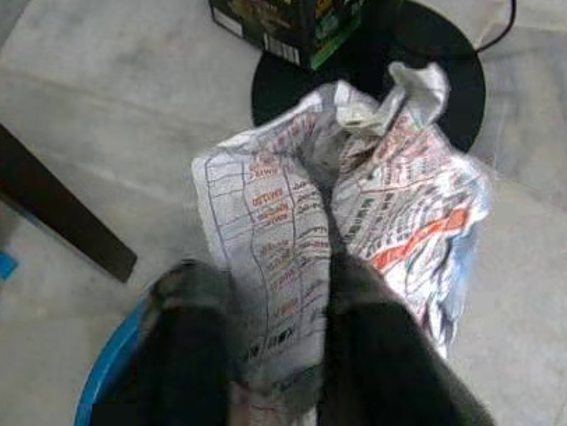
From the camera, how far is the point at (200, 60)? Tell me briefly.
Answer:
I'd estimate 776 mm.
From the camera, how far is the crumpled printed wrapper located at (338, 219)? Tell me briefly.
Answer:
I'd estimate 109 mm.
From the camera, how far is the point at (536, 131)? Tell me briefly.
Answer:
I'd estimate 706 mm.
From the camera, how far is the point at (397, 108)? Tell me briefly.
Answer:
I'd estimate 112 mm.
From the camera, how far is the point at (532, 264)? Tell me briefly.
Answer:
I'd estimate 662 mm.
